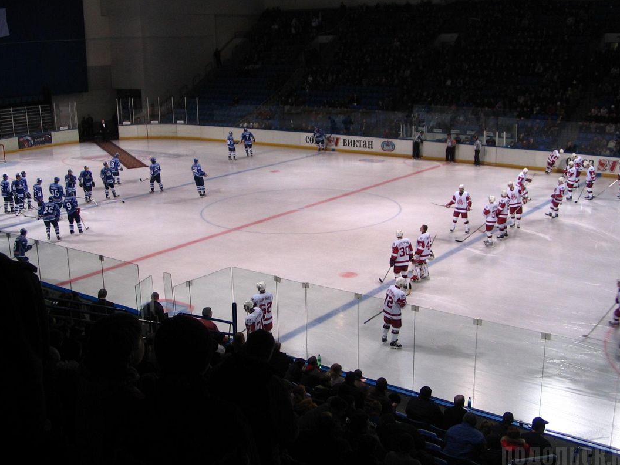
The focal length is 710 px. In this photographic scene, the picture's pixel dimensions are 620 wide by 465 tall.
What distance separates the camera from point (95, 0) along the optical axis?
34.3 metres

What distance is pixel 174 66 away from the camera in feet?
118

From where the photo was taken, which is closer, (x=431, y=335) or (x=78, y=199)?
(x=431, y=335)

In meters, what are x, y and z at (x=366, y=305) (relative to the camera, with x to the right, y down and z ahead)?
(0.74, 0.95, 9.31)

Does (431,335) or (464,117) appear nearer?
(431,335)

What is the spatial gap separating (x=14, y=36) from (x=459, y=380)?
2899 cm

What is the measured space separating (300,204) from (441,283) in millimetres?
7234

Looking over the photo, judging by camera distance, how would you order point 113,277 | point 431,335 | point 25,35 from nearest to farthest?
point 431,335, point 113,277, point 25,35

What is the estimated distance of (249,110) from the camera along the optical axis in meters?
31.6

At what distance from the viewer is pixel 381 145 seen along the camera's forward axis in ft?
91.6

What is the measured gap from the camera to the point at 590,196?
20.0m

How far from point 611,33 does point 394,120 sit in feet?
32.6

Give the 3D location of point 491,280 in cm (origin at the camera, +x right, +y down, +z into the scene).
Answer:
(342, 91, 1338)

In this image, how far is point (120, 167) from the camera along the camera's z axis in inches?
971

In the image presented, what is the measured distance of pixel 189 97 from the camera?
3555cm

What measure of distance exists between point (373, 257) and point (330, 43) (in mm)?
23579

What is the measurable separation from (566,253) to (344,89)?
1885 cm

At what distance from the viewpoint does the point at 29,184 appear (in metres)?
22.5

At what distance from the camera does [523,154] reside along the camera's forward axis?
24.6m

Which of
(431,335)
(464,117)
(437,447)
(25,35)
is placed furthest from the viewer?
(25,35)

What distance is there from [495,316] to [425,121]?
16261mm

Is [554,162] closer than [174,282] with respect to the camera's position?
No

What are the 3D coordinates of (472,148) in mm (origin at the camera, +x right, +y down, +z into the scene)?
(5909, -3067, 25789)
